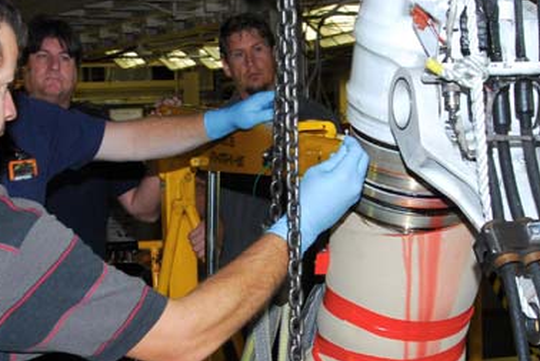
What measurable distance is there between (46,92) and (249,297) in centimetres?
221

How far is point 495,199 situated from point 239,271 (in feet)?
1.86

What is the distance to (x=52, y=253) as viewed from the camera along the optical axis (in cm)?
171

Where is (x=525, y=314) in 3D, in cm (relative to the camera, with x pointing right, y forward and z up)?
(43, 161, -22)

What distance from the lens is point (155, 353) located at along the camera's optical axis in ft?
6.01

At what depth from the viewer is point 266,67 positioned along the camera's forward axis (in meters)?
4.03

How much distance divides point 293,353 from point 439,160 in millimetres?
440

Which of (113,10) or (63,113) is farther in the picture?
(113,10)

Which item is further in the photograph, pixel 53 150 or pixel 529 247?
pixel 53 150

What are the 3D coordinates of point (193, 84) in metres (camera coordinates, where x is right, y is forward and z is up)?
(-0.63, 7.98, 0.79)

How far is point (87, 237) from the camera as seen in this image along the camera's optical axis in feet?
12.8

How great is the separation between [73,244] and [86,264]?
0.04 metres

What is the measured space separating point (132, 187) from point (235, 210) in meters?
0.52

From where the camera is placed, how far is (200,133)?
3.11m

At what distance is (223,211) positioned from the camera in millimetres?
3895

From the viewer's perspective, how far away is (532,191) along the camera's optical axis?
5.53 ft

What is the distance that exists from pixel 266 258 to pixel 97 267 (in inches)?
15.3

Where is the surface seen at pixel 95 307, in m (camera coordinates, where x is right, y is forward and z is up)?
(-0.32, 1.72, -0.23)

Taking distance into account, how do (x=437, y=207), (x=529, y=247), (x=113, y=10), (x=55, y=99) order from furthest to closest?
1. (x=113, y=10)
2. (x=55, y=99)
3. (x=437, y=207)
4. (x=529, y=247)

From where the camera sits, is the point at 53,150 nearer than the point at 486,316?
Yes

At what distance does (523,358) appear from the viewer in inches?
61.6

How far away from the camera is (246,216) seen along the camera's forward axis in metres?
3.76

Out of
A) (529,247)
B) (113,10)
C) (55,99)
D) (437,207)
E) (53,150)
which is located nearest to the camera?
(529,247)
